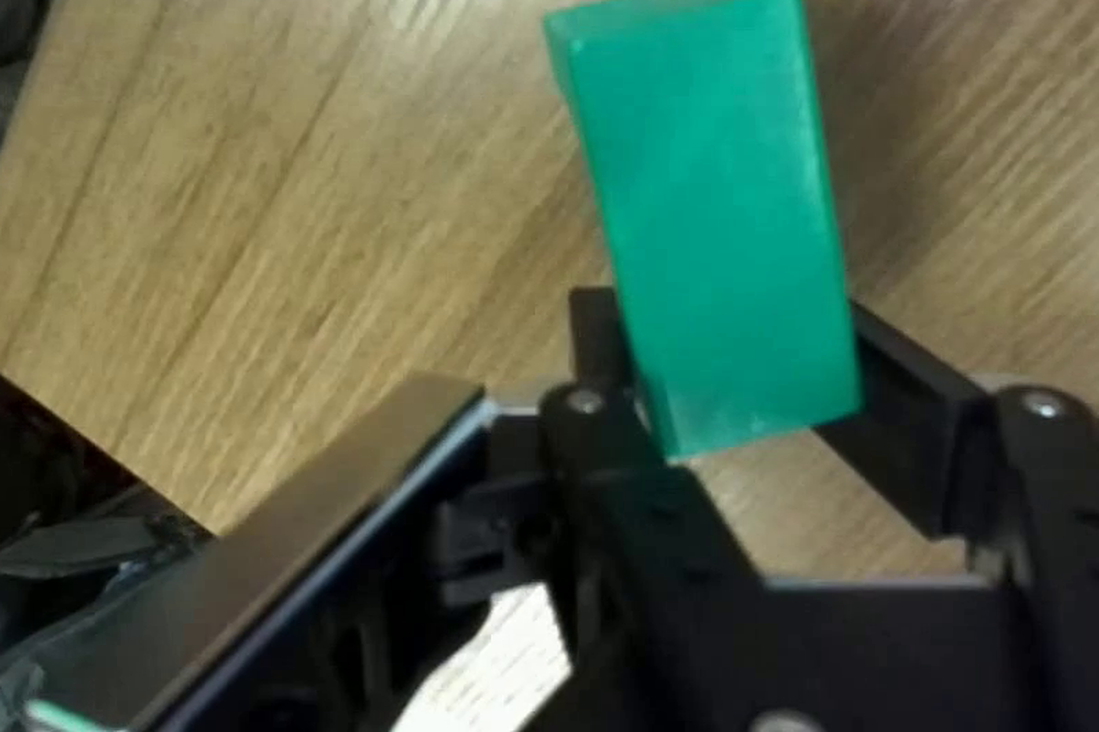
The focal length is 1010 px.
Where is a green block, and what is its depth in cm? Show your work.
Pixel: (682, 61)
Endpoints: (607, 238), (829, 180)
Apparent span = √((829 - 607)² + (238 - 180)²) = 229 px
True span ≈ 3.0 cm
Distance from the camera = focal length · true span / apparent span = 1010 · 3.0 / 229 = 13.2 cm
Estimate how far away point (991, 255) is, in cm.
16.7
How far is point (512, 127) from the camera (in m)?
0.18
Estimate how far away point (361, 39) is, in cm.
18.5
